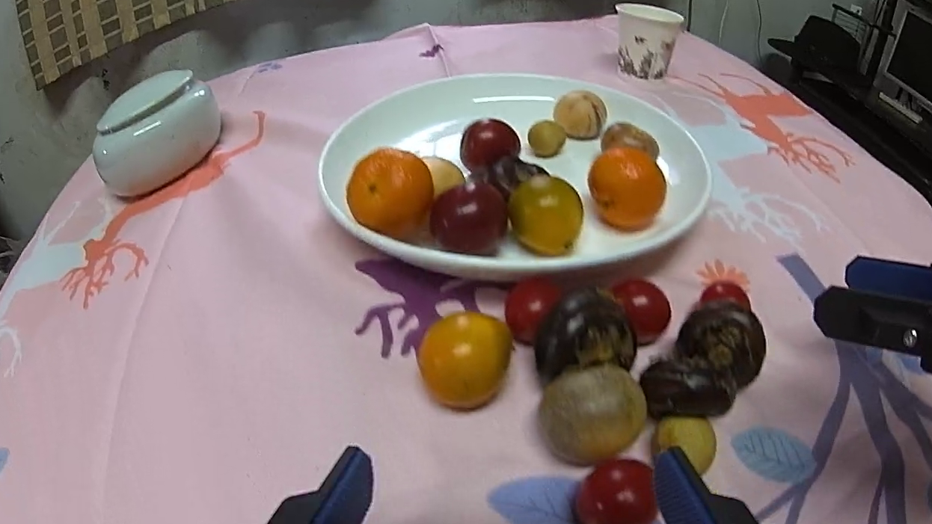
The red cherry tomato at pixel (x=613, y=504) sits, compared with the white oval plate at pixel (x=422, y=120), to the right in the photo.
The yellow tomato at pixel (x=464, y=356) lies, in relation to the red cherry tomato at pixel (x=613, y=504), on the left side of it in the image.
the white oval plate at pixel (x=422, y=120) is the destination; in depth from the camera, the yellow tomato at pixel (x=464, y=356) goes farther
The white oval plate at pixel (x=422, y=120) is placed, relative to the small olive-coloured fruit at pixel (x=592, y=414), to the left in this shot.
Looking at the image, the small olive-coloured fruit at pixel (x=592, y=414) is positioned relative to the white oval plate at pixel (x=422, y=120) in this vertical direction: down.
